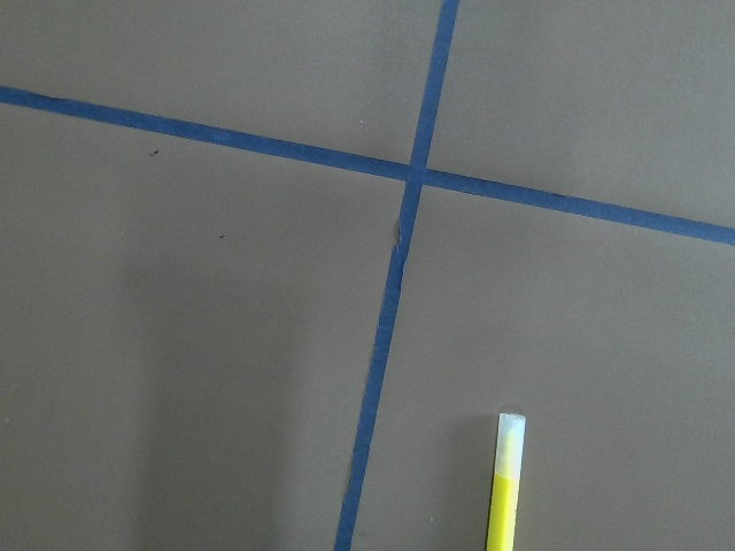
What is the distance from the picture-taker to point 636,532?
0.333 meters

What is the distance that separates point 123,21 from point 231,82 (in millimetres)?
76

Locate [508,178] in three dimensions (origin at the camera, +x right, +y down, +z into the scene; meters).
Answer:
(0.086, -0.059, 0.327)

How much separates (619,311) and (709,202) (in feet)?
0.286

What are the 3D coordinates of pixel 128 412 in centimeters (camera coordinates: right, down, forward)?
(-15.0, 8.6, 33.0)

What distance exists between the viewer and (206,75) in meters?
0.325

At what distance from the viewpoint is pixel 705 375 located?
1.085 feet

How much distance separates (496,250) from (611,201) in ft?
0.253

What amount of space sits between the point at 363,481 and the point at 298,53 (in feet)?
0.879

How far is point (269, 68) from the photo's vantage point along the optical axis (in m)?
0.325

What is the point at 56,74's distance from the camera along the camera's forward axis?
12.80 inches

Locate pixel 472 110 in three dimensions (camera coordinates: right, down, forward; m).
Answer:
(0.064, -0.100, 0.326)

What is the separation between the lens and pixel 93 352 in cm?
32.9

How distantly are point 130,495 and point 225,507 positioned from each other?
0.060m

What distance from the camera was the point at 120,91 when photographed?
12.81 inches

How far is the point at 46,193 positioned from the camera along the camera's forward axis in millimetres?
327

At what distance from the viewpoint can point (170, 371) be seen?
0.330m

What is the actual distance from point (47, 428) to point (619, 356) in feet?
1.178
